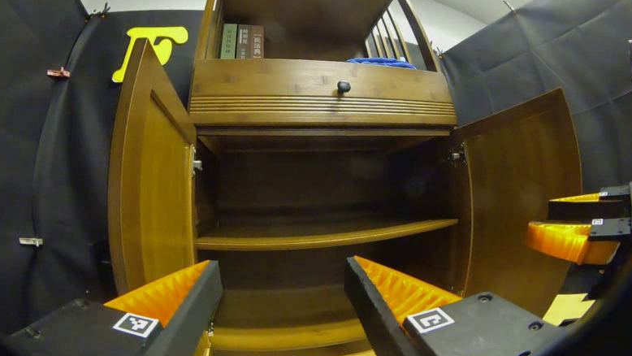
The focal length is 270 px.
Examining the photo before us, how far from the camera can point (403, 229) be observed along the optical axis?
0.503 metres

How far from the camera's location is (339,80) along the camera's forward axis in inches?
18.64

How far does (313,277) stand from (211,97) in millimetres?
680

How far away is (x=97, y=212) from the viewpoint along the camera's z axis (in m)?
0.659

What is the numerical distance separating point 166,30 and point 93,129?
588 millimetres

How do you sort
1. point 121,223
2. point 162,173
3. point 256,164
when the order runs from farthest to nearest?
point 256,164
point 162,173
point 121,223

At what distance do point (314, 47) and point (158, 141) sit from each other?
34.45 inches

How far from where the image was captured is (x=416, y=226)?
1.706 feet

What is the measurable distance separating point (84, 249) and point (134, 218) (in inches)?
33.32

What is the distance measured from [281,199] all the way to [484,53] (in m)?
1.370

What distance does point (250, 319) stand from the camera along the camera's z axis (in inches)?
22.45

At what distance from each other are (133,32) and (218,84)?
2.787 ft

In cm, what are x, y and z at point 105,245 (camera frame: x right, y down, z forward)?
(-70.4, 30.7, 65.9)

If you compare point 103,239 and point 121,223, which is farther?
point 103,239

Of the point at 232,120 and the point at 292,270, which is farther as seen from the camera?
the point at 292,270

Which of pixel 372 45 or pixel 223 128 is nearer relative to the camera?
pixel 223 128

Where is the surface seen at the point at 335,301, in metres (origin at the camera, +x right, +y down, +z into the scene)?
(0.073, 0.422, 0.704)

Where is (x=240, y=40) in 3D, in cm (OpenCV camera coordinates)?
(-22.7, -48.2, 67.4)

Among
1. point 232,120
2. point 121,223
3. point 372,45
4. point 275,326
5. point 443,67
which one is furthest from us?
point 443,67

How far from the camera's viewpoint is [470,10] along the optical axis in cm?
208.2

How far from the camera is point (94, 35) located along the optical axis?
0.658 m

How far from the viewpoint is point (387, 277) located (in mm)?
127

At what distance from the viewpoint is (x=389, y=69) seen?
1.661ft
